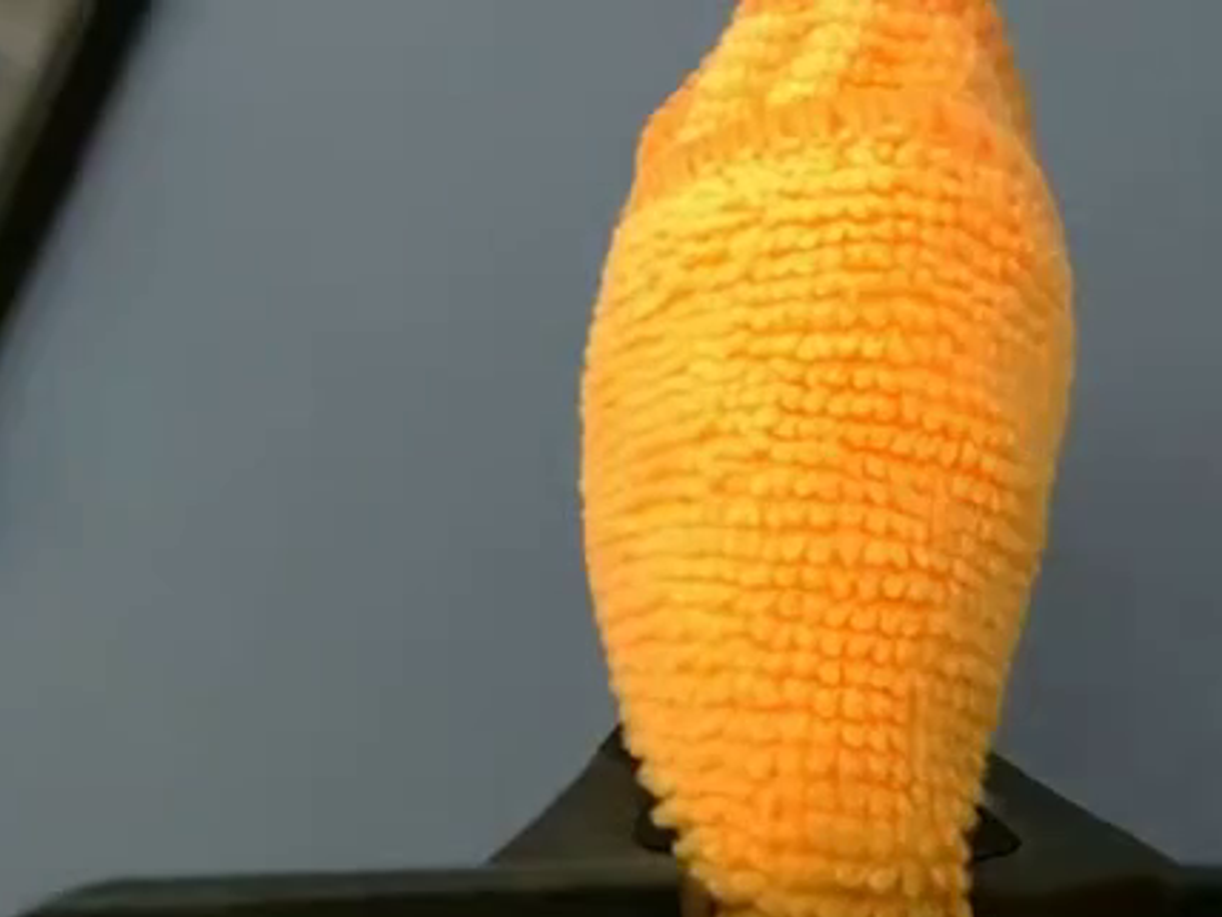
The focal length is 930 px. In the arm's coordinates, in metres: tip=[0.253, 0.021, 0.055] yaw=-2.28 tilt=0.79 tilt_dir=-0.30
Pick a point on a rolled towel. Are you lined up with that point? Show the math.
Rolled towel: pixel (835, 869)
Going straight down, the gripper lands at: (770, 684)
Error right in the picture: about 0.017 m
Error up in the picture: about -0.020 m
Picture right, in the arm's axes = (cos(yaw), sin(yaw)) = (cos(-2.28), sin(-2.28)) = (-0.651, -0.759)
Picture up, in the arm's axes = (-sin(yaw), cos(yaw)) = (0.759, -0.651)
Move = error right * picture right + error up * picture up = 0.017 * (-0.651, -0.759) + (-0.020) * (0.759, -0.651) = (-0.026, 0.000) m
Target = tip + move = (0.253, 0.021) + (-0.026, 0.000) = (0.227, 0.021) m
Distance to move = sqrt((-0.026)^2 + 0.000^2) = 0.026 m
Lined up (within 0.02 m)? 0.026 >= 0.02, so no
